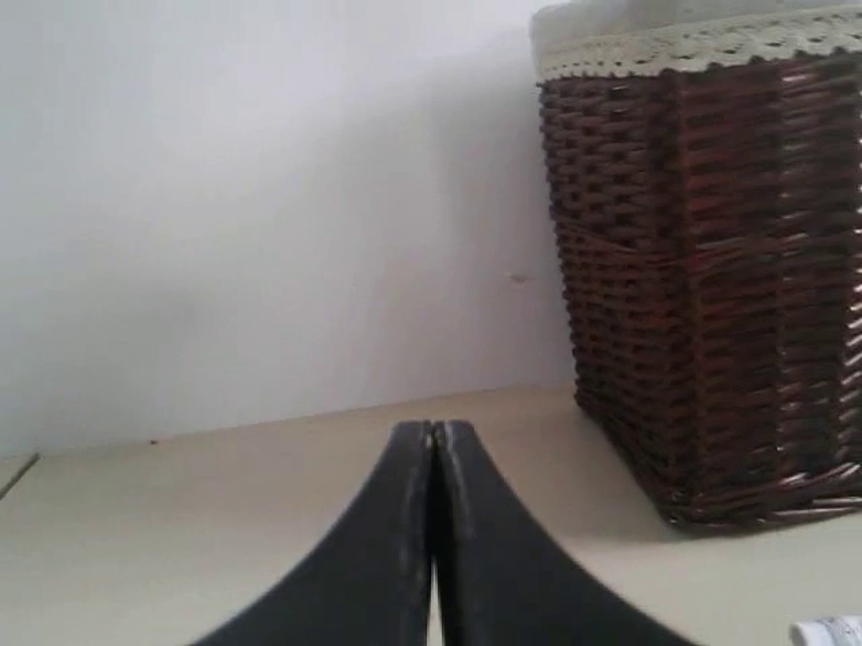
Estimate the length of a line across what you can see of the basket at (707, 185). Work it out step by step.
Actual size ~ 29.2 cm
Edges: (700, 71), (746, 527)
Apparent size = sqrt((746 - 700)**2 + (527 - 71)**2) = 458 px
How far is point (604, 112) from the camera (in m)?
0.42
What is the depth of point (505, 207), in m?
0.62
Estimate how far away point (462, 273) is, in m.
0.64
